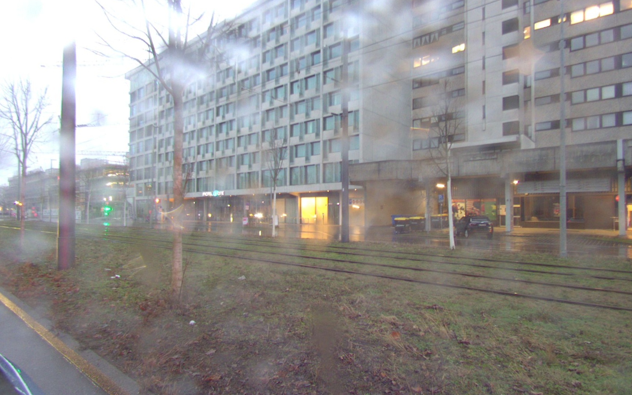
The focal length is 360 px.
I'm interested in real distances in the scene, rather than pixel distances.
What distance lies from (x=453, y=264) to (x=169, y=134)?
69.7 meters

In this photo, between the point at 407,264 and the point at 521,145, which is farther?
the point at 521,145

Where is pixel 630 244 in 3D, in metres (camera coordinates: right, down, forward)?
(18.51, 2.68, 21.63)

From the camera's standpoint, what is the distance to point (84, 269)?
8.37 meters

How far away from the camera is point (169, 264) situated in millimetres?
9754

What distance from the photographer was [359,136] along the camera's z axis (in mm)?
41170

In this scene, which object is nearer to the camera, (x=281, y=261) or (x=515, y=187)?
(x=281, y=261)

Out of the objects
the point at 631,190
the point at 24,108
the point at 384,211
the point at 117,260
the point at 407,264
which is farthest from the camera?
the point at 384,211

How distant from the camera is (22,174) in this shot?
11.8 metres

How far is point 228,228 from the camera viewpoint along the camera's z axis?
155 ft

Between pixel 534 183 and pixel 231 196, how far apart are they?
4055 cm

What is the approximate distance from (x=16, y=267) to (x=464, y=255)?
12.8 meters

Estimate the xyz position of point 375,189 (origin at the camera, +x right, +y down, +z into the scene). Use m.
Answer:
(6.91, -0.89, 42.17)

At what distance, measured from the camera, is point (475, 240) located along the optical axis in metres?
25.7

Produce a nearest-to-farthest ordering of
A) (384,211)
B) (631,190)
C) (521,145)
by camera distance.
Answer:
(631,190)
(521,145)
(384,211)

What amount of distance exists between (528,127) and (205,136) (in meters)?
47.7

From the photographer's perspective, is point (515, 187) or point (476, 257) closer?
point (476, 257)

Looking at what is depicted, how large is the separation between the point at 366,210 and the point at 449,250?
88.3ft

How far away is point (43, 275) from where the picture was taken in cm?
751

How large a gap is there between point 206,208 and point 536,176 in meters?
50.6

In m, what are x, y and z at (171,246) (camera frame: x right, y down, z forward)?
(-5.82, 1.91, 14.49)

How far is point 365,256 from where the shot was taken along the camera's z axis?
11254 mm

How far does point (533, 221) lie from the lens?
1388 inches
